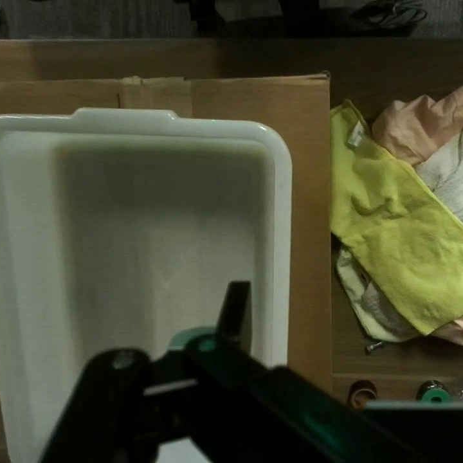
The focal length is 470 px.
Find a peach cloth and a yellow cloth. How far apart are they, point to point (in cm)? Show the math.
Peach cloth: at (418, 124), depth ≈ 70.4 cm
Yellow cloth: at (435, 271), depth ≈ 68.6 cm
Gap in the image plane ≈ 21.9 cm
Depth gap = 70.4 - 68.6 = 1.8 cm
Total distance = sqrt(gap in the image plane^2 + depth gap^2) = sqrt(21.9^2 + 1.8^2) = 22.0 cm
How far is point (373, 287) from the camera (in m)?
0.756
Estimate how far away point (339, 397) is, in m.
0.831
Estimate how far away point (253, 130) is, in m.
0.370
